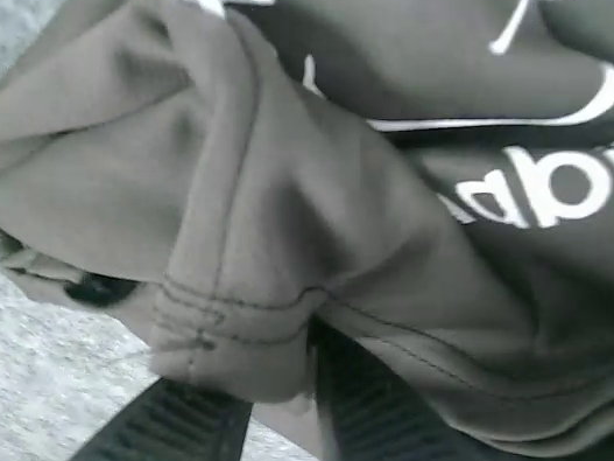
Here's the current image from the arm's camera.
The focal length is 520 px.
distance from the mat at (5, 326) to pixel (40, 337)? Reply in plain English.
Roughly 1.2 centimeters.
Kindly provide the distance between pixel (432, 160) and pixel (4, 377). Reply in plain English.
Straight line: 18.1 centimeters.
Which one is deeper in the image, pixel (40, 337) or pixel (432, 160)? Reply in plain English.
Pixel (40, 337) is the more distant one.
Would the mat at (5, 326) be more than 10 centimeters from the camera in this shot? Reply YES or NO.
YES
